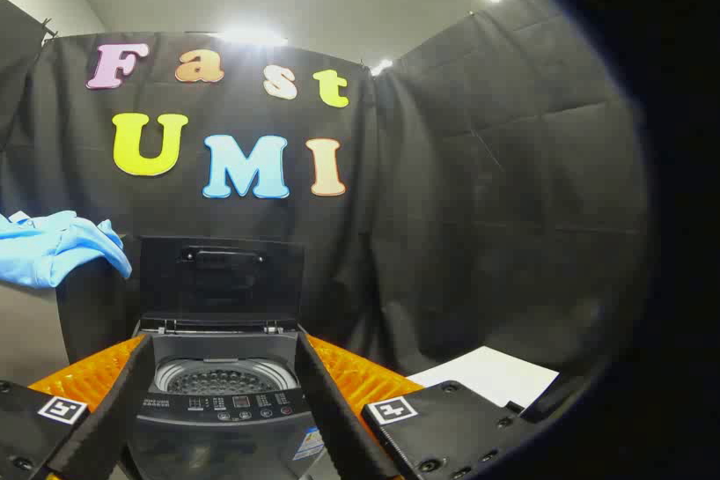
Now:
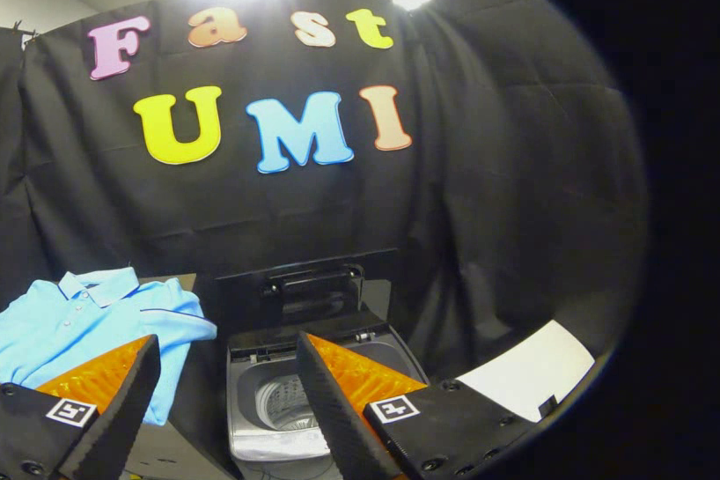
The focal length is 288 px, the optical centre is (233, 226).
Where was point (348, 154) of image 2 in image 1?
[284, 192]
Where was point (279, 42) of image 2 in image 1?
[248, 89]
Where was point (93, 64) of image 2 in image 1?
[92, 75]
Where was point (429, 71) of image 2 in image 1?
[375, 131]
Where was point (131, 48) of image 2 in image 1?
[127, 69]
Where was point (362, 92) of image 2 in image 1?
[308, 142]
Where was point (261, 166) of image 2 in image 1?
[206, 191]
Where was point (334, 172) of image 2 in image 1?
[269, 205]
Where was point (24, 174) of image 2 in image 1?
[3, 149]
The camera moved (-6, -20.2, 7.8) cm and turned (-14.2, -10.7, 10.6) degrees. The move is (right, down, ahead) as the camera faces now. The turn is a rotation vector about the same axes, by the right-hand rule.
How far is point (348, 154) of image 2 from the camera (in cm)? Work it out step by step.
Match in image 1: (284, 192)
Lens distortion: too large to triangulate
Depth by eye: about 98.8 cm
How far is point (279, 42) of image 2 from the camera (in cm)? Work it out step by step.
Match in image 1: (248, 89)
Lens distortion: too large to triangulate
Depth by eye: about 89.3 cm
